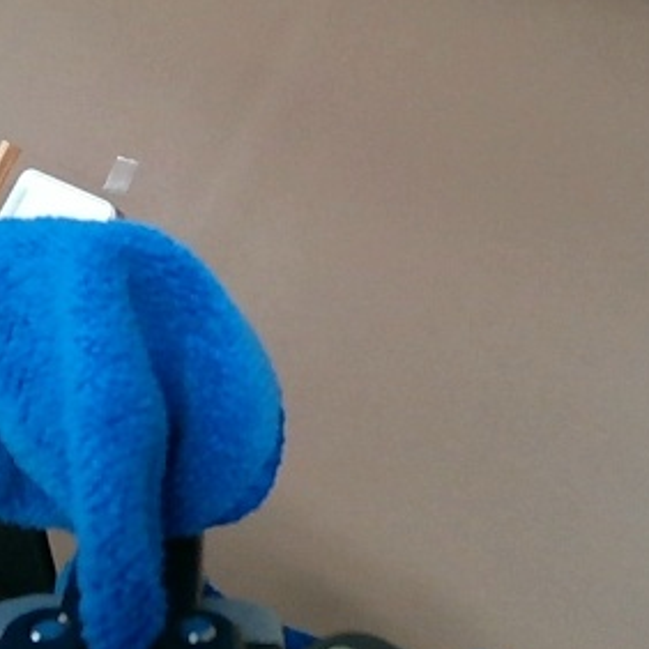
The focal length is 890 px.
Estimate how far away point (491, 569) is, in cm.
49.3
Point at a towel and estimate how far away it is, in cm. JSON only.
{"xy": [77, 378], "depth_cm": 12.0}
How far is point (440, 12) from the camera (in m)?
0.631
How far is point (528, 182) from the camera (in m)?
0.561
